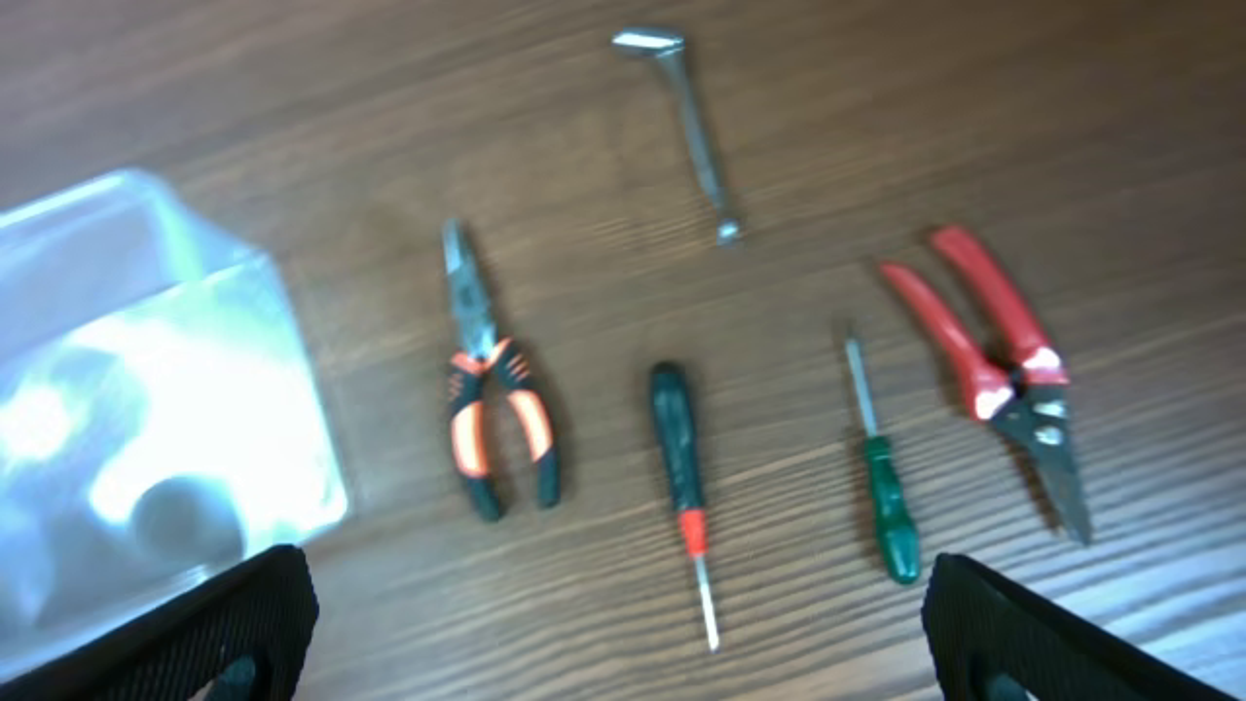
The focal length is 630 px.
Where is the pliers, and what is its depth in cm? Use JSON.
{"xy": [1015, 398], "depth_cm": 31.7}
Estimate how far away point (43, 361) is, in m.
0.365
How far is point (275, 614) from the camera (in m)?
0.085
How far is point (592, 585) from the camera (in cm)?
33.3
